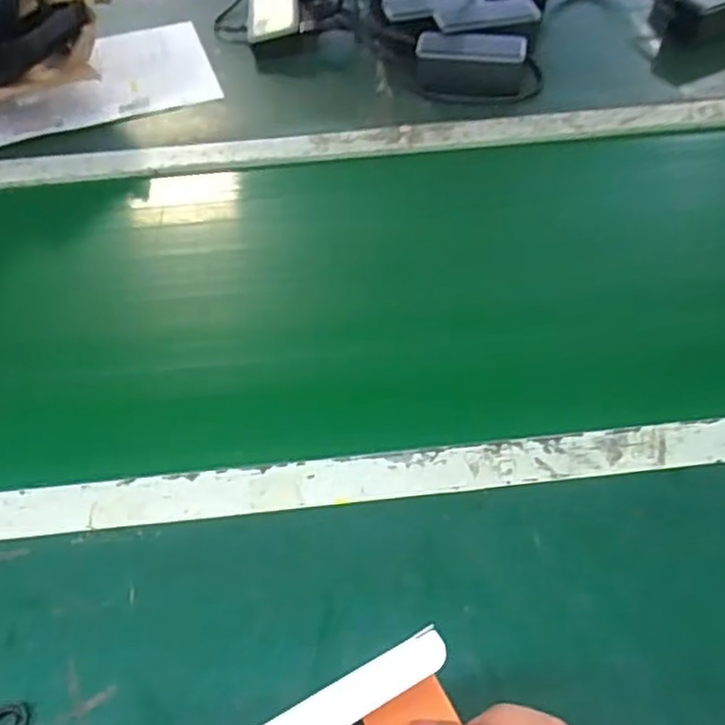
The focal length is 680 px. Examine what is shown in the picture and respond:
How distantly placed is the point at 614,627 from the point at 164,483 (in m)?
0.335

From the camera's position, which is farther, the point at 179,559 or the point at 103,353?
the point at 103,353

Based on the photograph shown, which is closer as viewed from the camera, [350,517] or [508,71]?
[350,517]

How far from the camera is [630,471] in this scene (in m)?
0.511

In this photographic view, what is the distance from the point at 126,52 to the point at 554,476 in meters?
0.795

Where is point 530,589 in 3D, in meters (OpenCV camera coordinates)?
(0.115, 0.155, 0.463)

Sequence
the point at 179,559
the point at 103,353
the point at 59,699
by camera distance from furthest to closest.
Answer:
1. the point at 103,353
2. the point at 179,559
3. the point at 59,699

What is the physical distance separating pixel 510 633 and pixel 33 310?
2.554ft

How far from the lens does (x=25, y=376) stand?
0.969 meters

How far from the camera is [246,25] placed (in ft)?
3.014

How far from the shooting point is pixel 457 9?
34.90 inches

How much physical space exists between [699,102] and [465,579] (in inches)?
26.02

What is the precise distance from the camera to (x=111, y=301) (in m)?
0.975

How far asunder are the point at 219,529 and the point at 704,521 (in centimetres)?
34.7

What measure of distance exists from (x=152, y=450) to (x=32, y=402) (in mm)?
189

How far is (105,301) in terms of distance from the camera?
972 mm

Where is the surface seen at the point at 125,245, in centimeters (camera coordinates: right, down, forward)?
(-32.8, -16.1, 94.0)

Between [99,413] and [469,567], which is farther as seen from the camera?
[99,413]

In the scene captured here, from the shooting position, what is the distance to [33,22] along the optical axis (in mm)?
760

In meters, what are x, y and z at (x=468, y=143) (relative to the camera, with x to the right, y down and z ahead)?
(0.123, -0.255, 0.791)

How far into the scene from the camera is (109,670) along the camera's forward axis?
0.433 meters

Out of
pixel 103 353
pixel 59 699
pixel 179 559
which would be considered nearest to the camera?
pixel 59 699

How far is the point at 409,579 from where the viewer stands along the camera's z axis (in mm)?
467
